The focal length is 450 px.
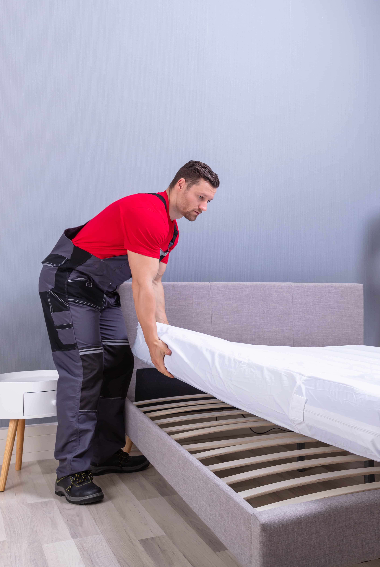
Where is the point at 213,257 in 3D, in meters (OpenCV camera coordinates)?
(0.13, -0.14, 2.47)

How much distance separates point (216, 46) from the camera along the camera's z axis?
2508 mm

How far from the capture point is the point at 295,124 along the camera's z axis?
271 centimetres

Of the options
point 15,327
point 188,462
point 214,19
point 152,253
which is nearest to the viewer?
point 188,462

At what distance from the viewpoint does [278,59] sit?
267 cm

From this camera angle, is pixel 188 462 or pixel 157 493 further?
pixel 157 493

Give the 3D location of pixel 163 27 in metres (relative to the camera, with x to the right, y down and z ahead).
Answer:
(-0.14, -1.33, 2.37)

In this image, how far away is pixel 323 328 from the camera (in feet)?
8.09

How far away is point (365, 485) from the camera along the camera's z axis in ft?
3.36

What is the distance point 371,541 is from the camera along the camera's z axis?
93cm

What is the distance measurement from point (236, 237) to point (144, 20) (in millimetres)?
1213

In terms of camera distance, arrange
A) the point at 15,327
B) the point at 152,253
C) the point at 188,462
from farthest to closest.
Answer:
the point at 15,327 > the point at 152,253 > the point at 188,462

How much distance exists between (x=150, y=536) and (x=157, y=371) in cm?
80

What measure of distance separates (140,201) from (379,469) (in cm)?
111

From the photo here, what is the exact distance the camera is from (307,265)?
271 cm

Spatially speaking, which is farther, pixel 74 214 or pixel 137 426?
pixel 74 214

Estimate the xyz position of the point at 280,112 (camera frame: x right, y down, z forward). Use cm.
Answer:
(53, -100, 267)

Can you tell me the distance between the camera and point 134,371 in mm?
2052

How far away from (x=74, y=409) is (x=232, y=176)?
4.94ft

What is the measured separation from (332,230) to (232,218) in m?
0.69

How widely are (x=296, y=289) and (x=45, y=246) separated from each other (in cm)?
129

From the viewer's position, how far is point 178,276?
7.85 feet
